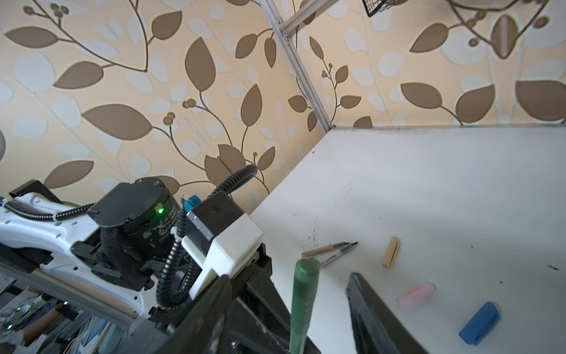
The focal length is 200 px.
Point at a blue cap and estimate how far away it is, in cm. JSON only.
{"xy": [484, 320], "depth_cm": 25.0}
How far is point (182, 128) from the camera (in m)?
0.665
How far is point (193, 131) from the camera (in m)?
0.682
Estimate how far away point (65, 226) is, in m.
0.257
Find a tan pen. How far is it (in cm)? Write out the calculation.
Location: (327, 248)
Edge pixels: (301, 255), (349, 242)
Apparent size = √((349 − 301)² + (255 − 242)²) = 50 px
Actual size ≈ 12.0 cm
Distance = focal length × actual size ÷ apparent size = 200 × 12.0 ÷ 50 = 48.0 cm
